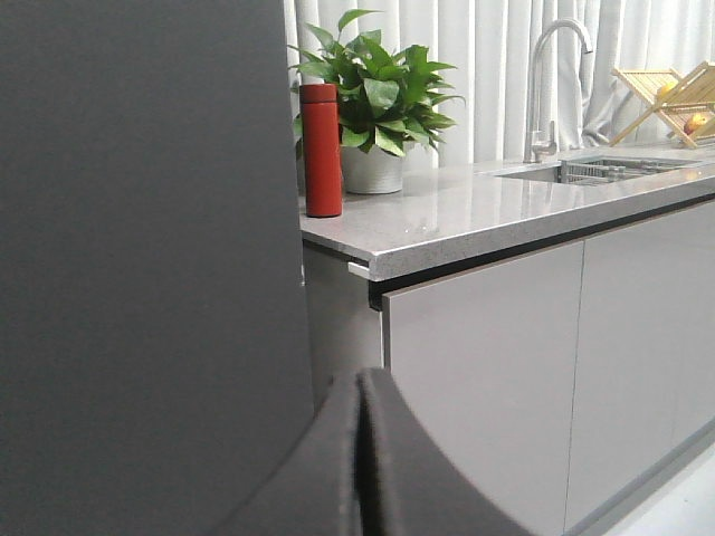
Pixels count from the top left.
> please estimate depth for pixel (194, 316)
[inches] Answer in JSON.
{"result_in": 20.2}
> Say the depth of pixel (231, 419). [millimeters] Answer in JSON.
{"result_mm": 562}
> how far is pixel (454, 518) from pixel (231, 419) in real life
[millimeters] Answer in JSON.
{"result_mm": 536}
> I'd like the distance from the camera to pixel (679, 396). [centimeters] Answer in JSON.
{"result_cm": 144.1}
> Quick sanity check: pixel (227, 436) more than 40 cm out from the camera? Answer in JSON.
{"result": true}
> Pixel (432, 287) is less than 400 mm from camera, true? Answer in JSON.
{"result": false}
